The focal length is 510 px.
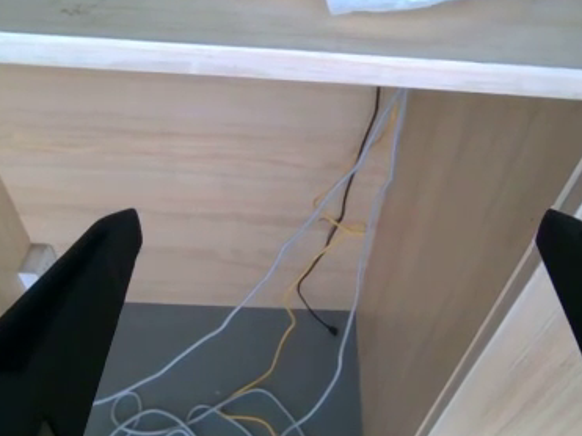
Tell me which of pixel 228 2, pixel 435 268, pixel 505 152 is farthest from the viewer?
pixel 435 268

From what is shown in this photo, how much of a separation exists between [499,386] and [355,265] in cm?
60.9

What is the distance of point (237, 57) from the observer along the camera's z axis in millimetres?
271

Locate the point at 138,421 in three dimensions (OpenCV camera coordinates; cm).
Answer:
(-31.8, 42.7, 108.7)

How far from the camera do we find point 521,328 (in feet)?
1.50

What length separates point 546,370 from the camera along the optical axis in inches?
20.14

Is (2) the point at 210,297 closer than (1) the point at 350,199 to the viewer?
No

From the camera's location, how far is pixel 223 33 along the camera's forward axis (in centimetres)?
28.1

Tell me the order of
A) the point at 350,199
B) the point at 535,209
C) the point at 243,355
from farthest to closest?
the point at 243,355 → the point at 350,199 → the point at 535,209

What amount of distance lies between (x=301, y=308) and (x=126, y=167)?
0.53 metres

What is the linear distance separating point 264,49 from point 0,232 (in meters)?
0.93

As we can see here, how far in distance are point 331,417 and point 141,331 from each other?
18.91 inches

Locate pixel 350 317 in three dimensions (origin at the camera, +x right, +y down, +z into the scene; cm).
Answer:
(14.5, 24.0, 124.6)

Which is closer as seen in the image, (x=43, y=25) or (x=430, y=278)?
(x=43, y=25)

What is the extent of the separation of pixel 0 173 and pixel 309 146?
58.9 centimetres

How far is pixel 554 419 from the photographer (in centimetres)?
59.8

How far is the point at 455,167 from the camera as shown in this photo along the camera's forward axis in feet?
2.01

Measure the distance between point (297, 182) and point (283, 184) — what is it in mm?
27

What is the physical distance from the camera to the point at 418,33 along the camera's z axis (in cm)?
29.3

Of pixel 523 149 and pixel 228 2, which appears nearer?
pixel 228 2

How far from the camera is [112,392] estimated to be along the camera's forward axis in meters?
1.13

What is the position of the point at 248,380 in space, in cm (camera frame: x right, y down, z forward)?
(-9.2, 36.0, 114.8)

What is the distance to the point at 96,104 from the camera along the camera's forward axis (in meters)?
0.90
